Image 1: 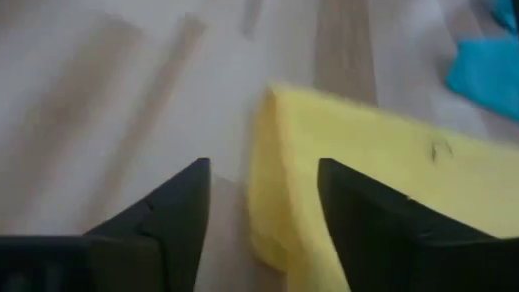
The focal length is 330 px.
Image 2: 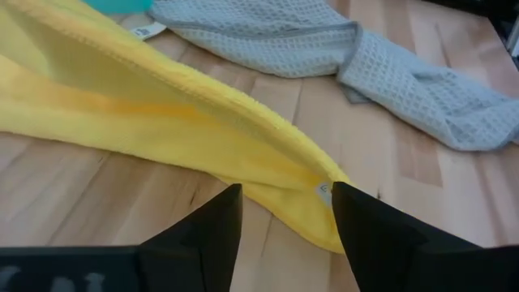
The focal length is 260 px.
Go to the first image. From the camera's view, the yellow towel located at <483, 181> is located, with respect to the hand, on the right.
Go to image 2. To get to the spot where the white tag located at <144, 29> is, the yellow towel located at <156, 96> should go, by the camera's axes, 60 millimeters to the left, 95 millimeters up and 117 millimeters forward.
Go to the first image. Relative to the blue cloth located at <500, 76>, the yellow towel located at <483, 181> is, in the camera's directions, 60 millimeters to the left, 64 millimeters down and 62 millimeters back.
